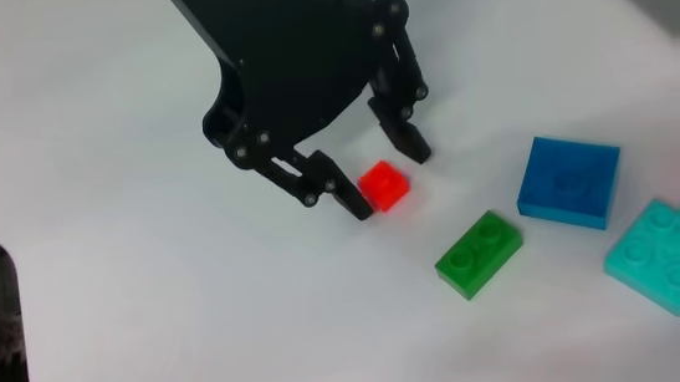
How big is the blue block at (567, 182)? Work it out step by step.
Actual size ≈ 3.2 cm
Opposite edges: (561, 222), (574, 144)
Size in pixels = √((574 − 561)² + (222 − 144)²) = 79 px
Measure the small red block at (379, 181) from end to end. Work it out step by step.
Actual size ≈ 1.7 cm
Opposite edges: (369, 171), (398, 201)
Size in pixels = √((398 − 369)² + (201 − 171)²) = 42 px
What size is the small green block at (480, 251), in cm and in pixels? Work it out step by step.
Actual size ≈ 3.2 cm
Opposite edges: (450, 284), (508, 223)
Size in pixels = √((508 − 450)² + (284 − 223)²) = 84 px
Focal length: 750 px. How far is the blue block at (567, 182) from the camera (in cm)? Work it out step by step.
Distance = focal length × actual size / size in pixels = 750 × 3.2 / 79 = 30.4 cm
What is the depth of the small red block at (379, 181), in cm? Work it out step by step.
Distance = focal length × actual size / size in pixels = 750 × 1.7 / 42 = 30.4 cm
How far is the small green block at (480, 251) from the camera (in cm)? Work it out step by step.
Distance = focal length × actual size / size in pixels = 750 × 3.2 / 84 = 28.6 cm
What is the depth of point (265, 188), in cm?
35.1
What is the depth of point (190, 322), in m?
0.323
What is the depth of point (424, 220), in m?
0.311
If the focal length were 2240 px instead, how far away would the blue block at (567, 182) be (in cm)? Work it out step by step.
Distance = focal length × actual size / size in pixels = 2240 × 3.2 / 79 = 90.7 cm
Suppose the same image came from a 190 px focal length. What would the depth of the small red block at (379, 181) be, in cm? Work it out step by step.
Distance = focal length × actual size / size in pixels = 190 × 1.7 / 42 = 7.7 cm
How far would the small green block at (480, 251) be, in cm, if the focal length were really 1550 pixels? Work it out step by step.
Distance = focal length × actual size / size in pixels = 1550 × 3.2 / 84 = 59.0 cm
